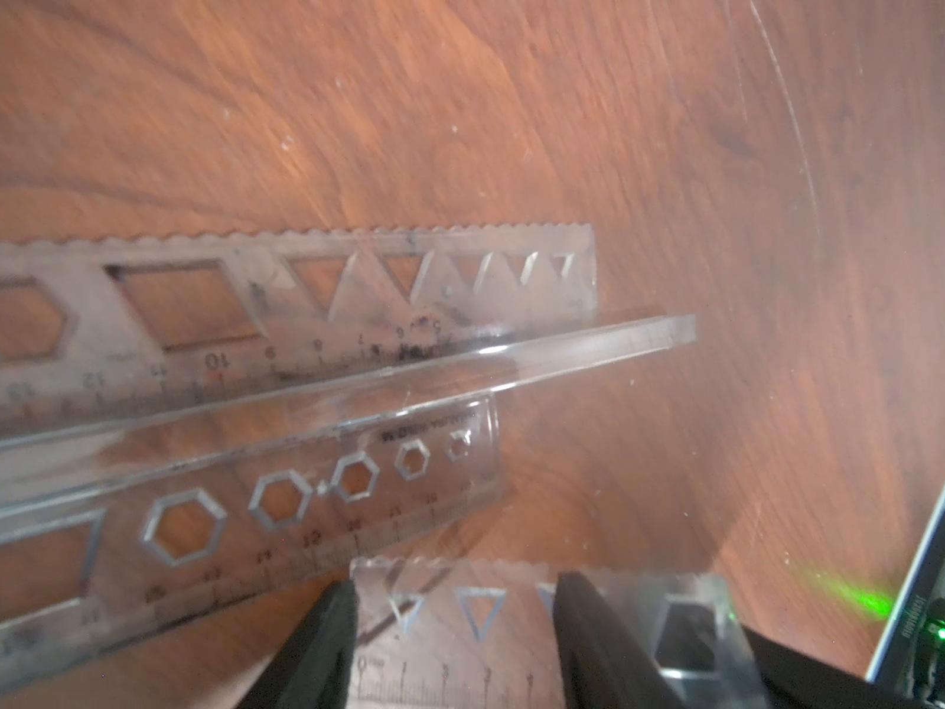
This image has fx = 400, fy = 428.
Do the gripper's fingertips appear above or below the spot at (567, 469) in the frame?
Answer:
below
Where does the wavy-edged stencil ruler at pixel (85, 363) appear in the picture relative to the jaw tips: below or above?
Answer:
above
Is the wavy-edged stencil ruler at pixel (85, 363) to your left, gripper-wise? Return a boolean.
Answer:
true
